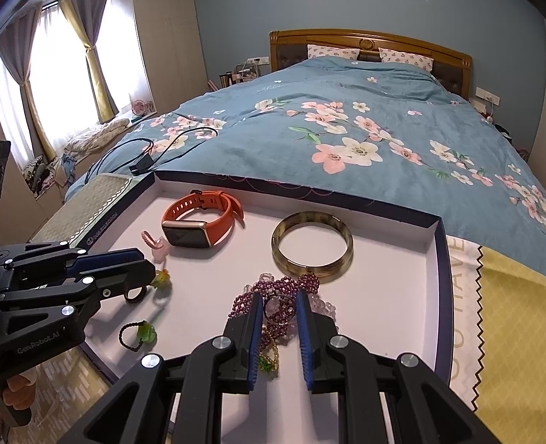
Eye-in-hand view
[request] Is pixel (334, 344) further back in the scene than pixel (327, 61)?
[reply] No
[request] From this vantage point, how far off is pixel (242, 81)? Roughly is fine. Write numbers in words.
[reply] Two hundred nine centimetres
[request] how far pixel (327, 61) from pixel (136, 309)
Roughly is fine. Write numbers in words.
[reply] One hundred ninety-two centimetres
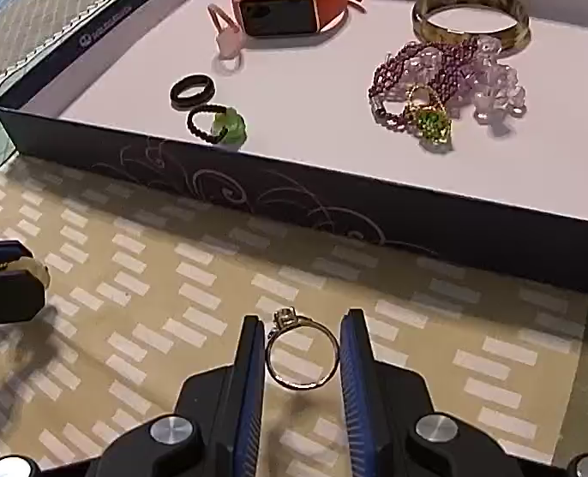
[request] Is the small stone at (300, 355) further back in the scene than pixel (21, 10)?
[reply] No
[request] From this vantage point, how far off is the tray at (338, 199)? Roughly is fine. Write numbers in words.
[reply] Sixteen centimetres
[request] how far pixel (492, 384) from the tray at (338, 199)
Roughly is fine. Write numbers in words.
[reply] Seven centimetres
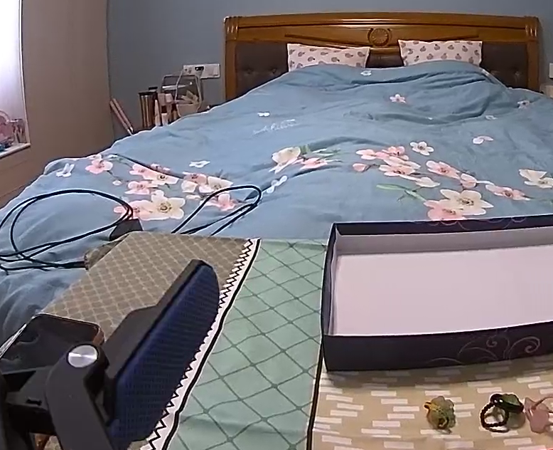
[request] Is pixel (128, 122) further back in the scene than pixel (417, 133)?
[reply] Yes
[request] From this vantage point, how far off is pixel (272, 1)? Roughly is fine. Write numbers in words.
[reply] Two hundred thirty-five centimetres
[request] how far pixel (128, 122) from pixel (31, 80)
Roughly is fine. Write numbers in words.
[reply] Eighty-three centimetres
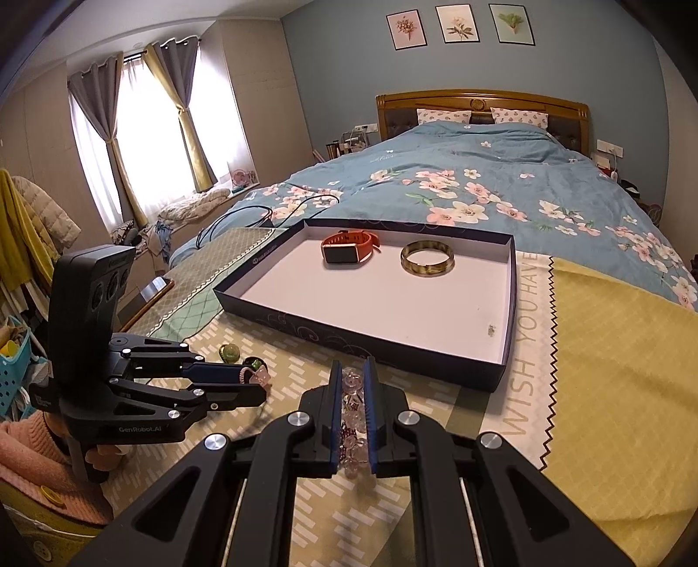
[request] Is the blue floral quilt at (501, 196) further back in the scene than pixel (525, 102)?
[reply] No
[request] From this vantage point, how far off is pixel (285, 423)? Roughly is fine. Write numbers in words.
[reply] Eight centimetres
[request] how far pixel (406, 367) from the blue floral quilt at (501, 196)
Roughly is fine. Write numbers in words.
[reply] Seventy-two centimetres
